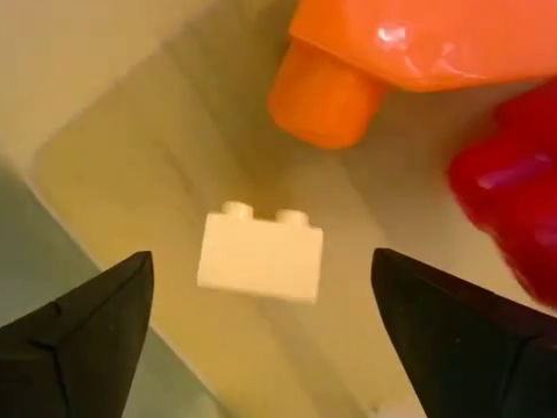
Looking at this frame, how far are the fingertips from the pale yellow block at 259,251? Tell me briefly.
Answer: The distance separating the pale yellow block at 259,251 from the fingertips is 1.4 centimetres.
